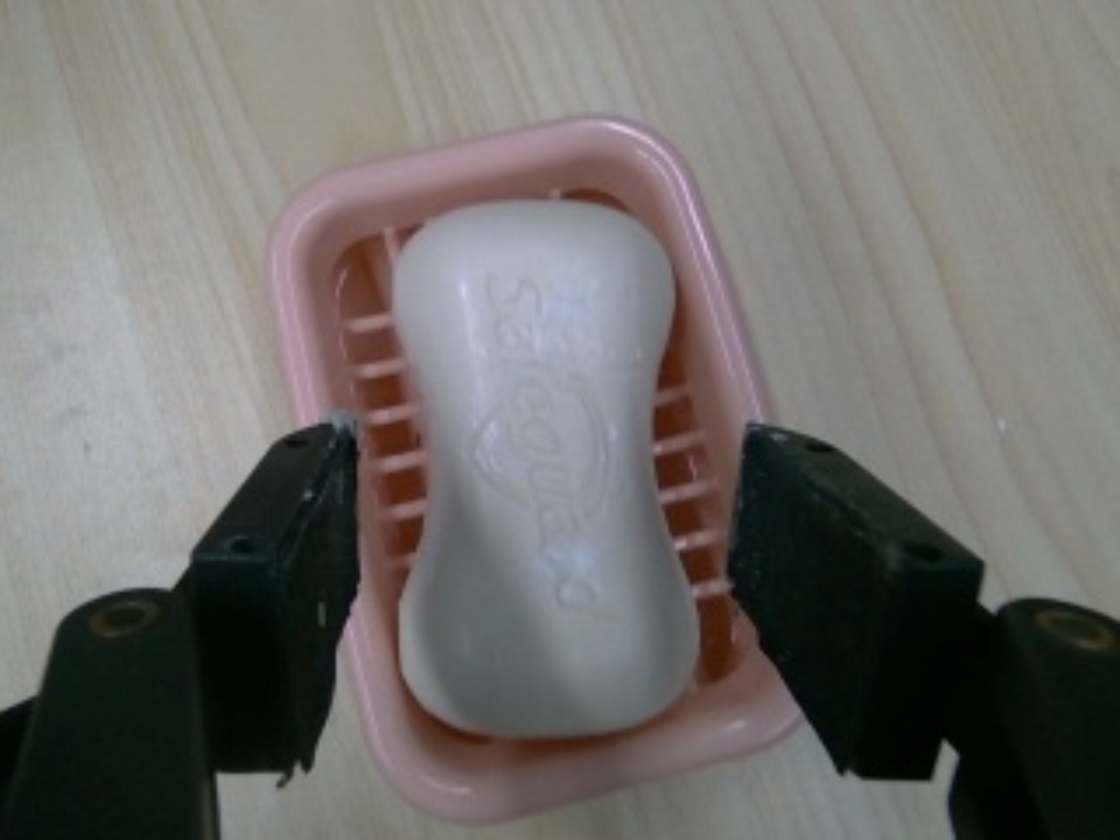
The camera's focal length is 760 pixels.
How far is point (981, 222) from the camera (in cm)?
18.1
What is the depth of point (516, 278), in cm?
12.6
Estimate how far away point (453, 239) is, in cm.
13.2
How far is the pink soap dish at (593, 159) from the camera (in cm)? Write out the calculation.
True span ≈ 12.1 cm
Edges: (472, 140), (611, 790)
Span in pixels = sqrt((611 - 472)^2 + (790 - 140)^2) = 665 px
Distance = focal length * true span / span in pixels = 760 * 12.1 / 665 = 13.8 cm
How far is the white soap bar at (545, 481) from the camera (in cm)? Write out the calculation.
True span ≈ 9.0 cm
Edges: (540, 204), (551, 736)
Span in pixels = sqrt((551 - 540)^2 + (736 - 204)^2) = 532 px
Distance = focal length * true span / span in pixels = 760 * 9.0 / 532 = 12.9 cm
